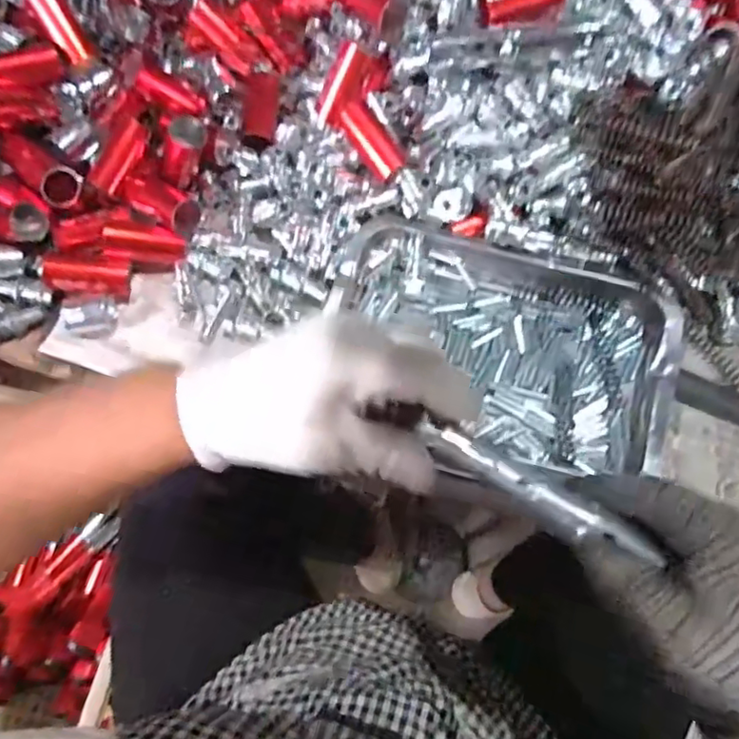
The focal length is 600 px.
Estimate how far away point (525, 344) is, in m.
0.433
